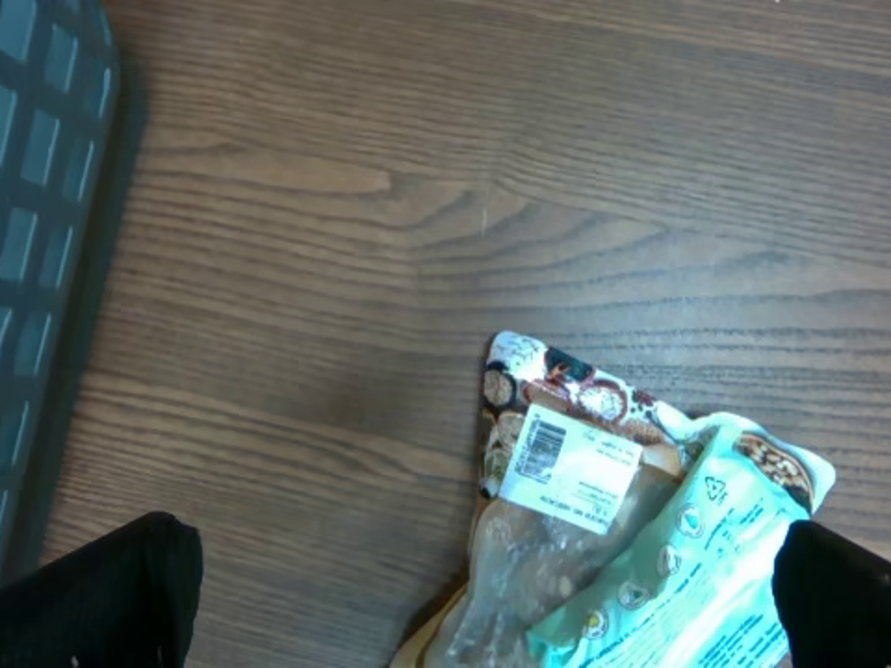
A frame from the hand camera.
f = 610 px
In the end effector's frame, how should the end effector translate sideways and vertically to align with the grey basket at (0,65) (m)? left 0.152; up 0.066
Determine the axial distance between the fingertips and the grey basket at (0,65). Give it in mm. 136
